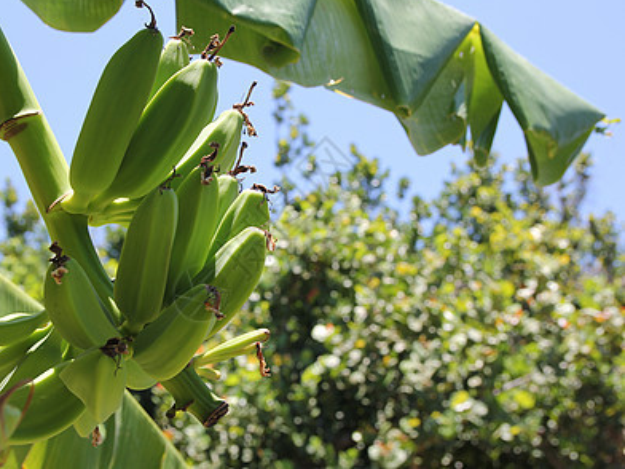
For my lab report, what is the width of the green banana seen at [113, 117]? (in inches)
1.5 inches
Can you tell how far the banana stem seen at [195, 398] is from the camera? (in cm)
82.1 centimeters
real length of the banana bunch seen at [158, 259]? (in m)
0.339 meters
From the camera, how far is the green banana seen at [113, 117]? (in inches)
30.2 inches
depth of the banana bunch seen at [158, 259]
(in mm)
776 millimeters
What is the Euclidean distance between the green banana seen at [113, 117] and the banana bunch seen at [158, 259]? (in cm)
10.9 centimeters
